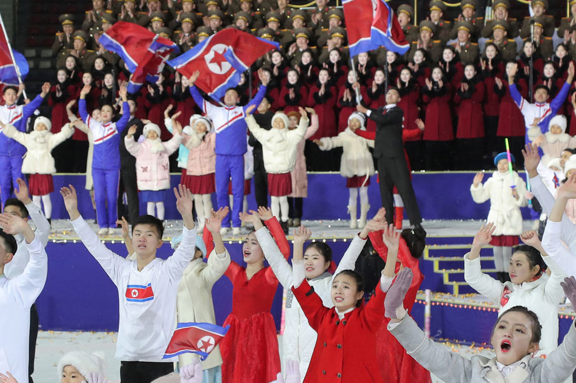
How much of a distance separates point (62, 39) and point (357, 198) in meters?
5.53

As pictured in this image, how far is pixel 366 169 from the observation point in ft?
61.9

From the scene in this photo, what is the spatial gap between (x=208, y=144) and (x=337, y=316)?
448 inches

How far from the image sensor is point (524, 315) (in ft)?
17.7

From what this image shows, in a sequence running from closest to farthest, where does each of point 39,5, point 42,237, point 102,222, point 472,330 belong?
point 42,237
point 472,330
point 102,222
point 39,5

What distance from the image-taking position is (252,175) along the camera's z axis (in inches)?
749

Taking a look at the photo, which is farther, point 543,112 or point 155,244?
point 543,112

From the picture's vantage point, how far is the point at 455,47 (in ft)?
65.2

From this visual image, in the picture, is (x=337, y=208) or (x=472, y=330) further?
(x=337, y=208)

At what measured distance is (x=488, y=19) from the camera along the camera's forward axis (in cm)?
2050

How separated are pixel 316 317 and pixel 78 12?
25000 mm

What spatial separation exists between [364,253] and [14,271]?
2992 mm

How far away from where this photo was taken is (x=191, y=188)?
18560 mm

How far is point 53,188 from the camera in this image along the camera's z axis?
20809 millimetres

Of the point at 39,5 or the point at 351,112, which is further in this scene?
the point at 39,5

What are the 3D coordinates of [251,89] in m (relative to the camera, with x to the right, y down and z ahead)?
(-0.59, -1.62, 22.04)

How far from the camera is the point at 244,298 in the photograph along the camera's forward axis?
31.5 feet

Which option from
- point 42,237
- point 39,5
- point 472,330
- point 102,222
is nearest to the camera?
point 42,237

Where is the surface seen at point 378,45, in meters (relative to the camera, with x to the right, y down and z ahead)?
(1.25, -2.02, 19.28)

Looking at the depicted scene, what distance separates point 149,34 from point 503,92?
511 centimetres

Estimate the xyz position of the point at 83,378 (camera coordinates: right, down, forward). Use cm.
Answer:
(-85, 78, 569)

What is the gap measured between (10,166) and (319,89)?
4.50 m

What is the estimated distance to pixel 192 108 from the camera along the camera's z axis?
66.9 ft
